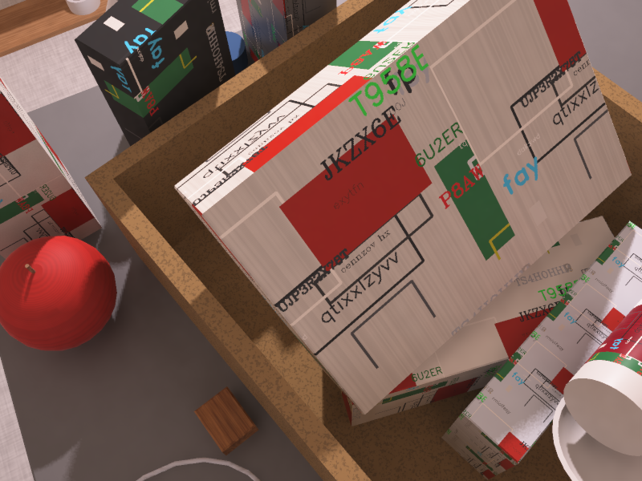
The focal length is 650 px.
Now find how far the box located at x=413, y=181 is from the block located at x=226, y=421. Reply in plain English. As the crow flies, the block located at x=226, y=421 to the box located at x=413, y=181 is 214 millimetres.
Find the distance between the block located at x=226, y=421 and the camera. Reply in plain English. The camera sees the block located at x=226, y=421 at a depth of 435 millimetres.
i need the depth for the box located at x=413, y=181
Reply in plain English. In camera coordinates, the box located at x=413, y=181 has a depth of 337 millimetres.
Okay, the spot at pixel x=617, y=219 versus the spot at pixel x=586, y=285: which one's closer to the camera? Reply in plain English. Of the spot at pixel x=617, y=219 and the spot at pixel x=586, y=285, nearest the camera position is the spot at pixel x=586, y=285.
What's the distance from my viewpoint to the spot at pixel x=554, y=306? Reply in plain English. The spot at pixel x=554, y=306 sits 390 millimetres from the camera.
